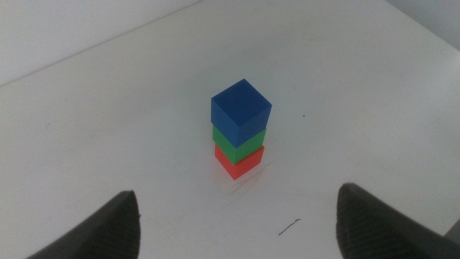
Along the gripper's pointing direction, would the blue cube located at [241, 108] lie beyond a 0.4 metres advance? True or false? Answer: False.
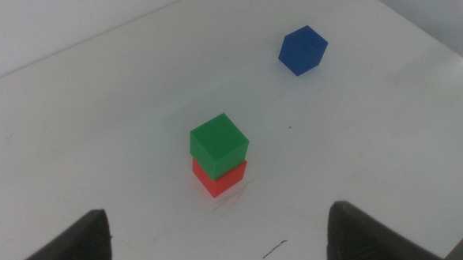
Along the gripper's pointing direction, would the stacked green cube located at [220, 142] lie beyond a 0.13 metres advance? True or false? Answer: True.
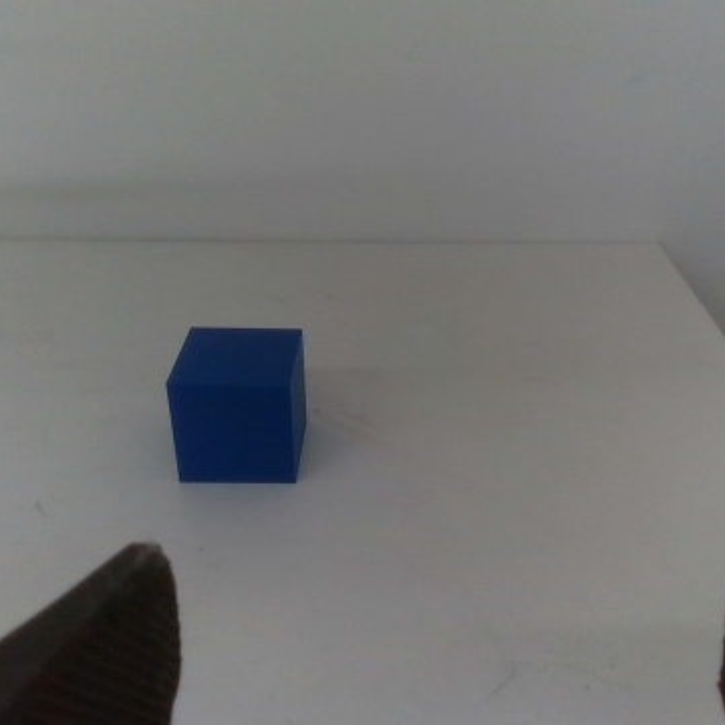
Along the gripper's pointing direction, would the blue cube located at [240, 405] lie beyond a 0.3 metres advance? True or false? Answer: False.
